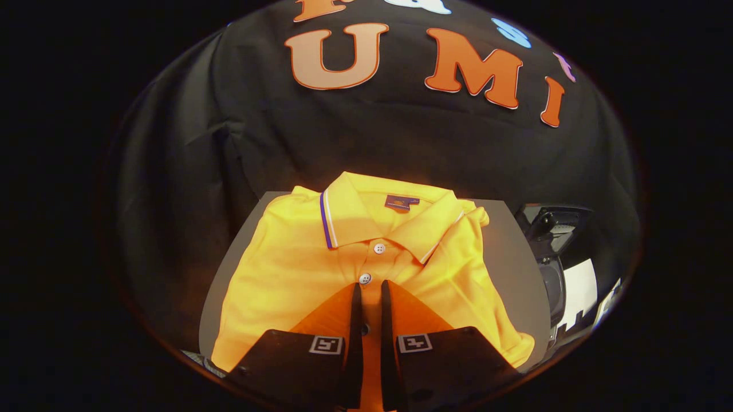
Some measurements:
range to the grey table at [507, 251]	19.4 cm
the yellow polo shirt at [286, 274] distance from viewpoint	16.4 cm
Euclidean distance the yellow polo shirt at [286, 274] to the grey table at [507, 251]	27.4 cm
